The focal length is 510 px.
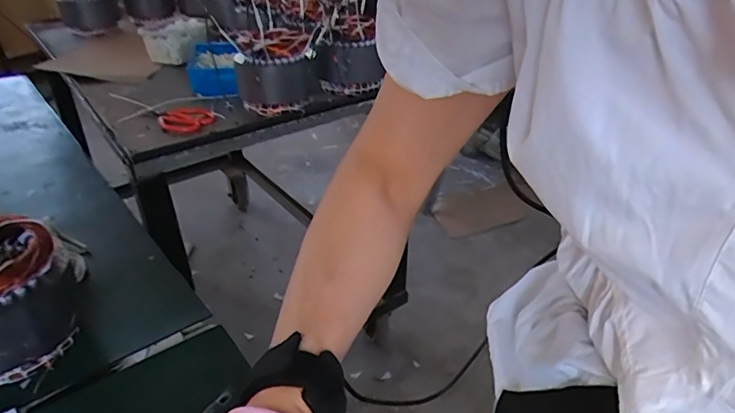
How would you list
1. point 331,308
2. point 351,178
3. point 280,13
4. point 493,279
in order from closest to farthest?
point 331,308 → point 351,178 → point 280,13 → point 493,279

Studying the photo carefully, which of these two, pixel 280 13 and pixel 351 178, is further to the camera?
pixel 280 13

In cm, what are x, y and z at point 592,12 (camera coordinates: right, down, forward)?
(8.4, -7.2, 19.1)

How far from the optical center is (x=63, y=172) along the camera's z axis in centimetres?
99.8

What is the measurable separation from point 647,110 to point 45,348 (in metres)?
0.60

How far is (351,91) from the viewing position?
106.9 cm

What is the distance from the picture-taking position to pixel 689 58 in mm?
170

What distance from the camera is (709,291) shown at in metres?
0.20

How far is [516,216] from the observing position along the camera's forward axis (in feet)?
6.45

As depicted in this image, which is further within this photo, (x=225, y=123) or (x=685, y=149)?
(x=225, y=123)

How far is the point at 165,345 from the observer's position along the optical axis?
1.908ft

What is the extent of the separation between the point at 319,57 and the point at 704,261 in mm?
971

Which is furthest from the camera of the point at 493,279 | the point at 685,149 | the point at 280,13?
the point at 493,279

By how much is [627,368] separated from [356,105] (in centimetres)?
84.6

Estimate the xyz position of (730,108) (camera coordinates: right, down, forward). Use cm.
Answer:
(12.0, -3.3, 17.0)

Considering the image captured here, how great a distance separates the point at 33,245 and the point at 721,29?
22.98 inches

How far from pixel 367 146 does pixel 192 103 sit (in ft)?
2.56

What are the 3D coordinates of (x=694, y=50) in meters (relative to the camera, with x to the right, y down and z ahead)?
(0.107, -0.051, 0.168)

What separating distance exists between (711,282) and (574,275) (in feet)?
0.47

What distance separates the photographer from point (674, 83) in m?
0.18

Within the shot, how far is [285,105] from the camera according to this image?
102.8 centimetres

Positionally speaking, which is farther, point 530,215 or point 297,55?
point 530,215

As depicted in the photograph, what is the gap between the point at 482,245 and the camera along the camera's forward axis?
192.0 cm
